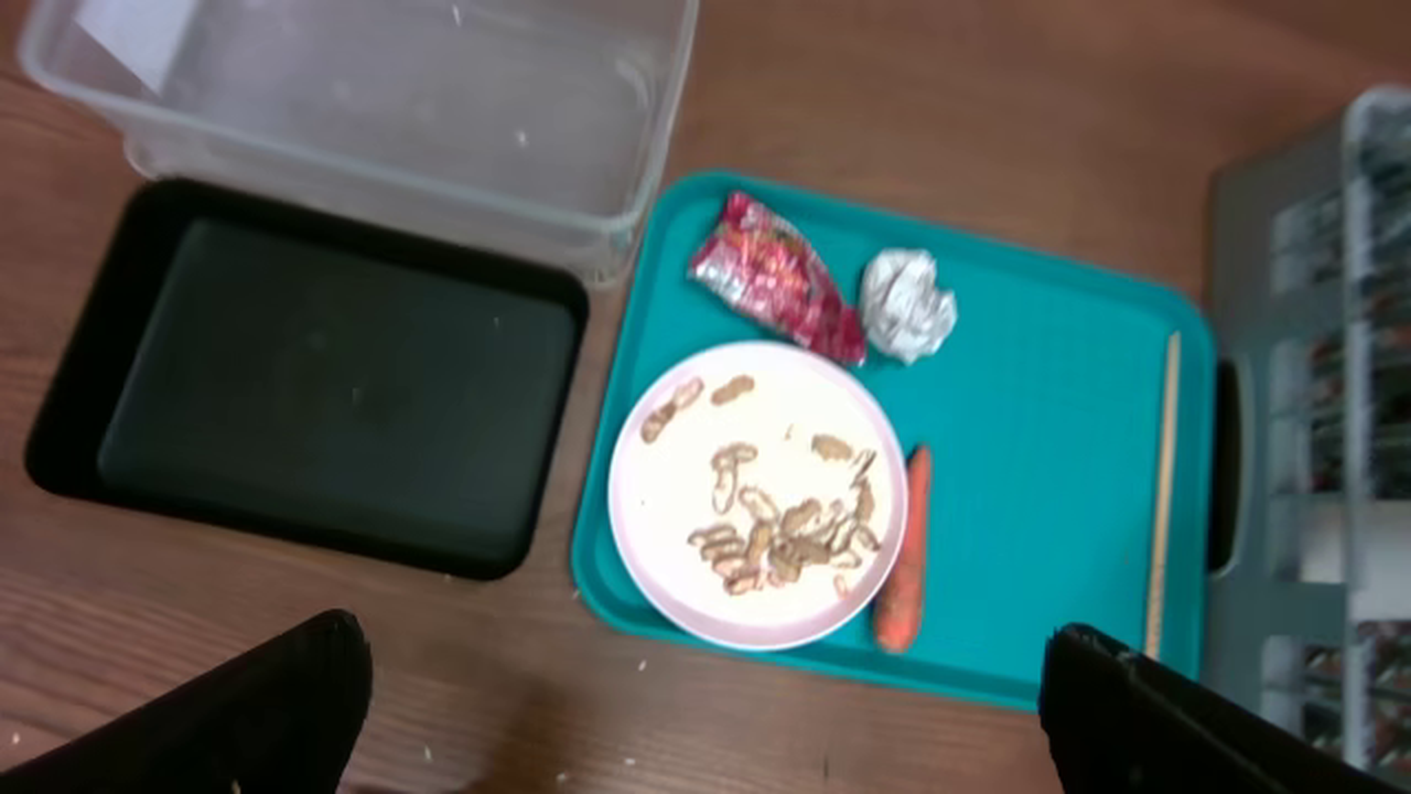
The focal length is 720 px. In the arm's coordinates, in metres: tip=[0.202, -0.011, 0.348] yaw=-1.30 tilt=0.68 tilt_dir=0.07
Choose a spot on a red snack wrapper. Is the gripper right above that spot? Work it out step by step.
Red snack wrapper: pixel (757, 263)
Going straight down, the gripper lands at: (612, 569)
Offset right in the image ~ 0.087 m
Offset up in the image ~ 0.197 m
Image right, in the arm's axes = (cos(yaw), sin(yaw)) = (cos(-1.30), sin(-1.30)) = (0.267, -0.964)
Image up, in the arm's axes = (-sin(yaw), cos(yaw)) = (0.964, 0.267)
Move = offset right * image right + offset up * image up = 0.087 * (0.267, -0.964) + 0.197 * (0.964, 0.267) = (0.213, -0.031) m
Target = tip + move = (0.202, -0.011) + (0.213, -0.031) = (0.415, -0.042) m
Length of the move = sqrt(0.213**2 + (-0.031)**2) = 0.215 m
Lined up (within 0.02 m)? 0.215 >= 0.02, so no
